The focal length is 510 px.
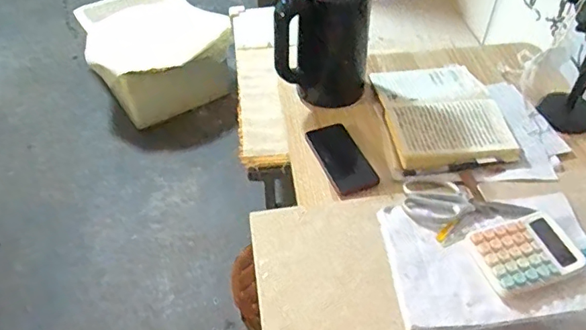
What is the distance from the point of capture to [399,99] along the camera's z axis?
3.206 ft

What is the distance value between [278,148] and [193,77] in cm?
91.3

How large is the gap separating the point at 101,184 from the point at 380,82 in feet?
4.602

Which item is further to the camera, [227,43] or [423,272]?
[227,43]

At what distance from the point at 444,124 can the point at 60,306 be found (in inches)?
54.11

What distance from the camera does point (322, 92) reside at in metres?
1.042

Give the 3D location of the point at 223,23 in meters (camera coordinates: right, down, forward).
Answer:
(-0.285, -0.582, 2.096)

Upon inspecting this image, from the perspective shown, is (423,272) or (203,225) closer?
(423,272)

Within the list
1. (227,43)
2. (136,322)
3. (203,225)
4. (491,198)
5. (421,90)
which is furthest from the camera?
(227,43)

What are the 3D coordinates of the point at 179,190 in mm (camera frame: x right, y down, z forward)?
(-420, 96, 1887)

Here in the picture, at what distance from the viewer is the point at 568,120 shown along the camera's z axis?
95.2cm

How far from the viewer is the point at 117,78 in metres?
1.993

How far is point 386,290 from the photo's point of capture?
2.342 feet

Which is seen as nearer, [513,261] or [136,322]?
[513,261]

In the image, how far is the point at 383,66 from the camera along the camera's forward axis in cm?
112.3

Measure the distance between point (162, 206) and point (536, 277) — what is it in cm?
142.3

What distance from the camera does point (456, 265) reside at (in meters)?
0.730

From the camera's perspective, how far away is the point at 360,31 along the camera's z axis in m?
0.979

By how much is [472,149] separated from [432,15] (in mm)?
1087

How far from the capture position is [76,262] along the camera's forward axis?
1727 millimetres

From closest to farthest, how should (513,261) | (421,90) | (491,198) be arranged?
(513,261)
(491,198)
(421,90)

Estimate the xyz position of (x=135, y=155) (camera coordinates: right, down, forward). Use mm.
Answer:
(-672, -42, 2178)

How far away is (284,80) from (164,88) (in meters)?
1.242
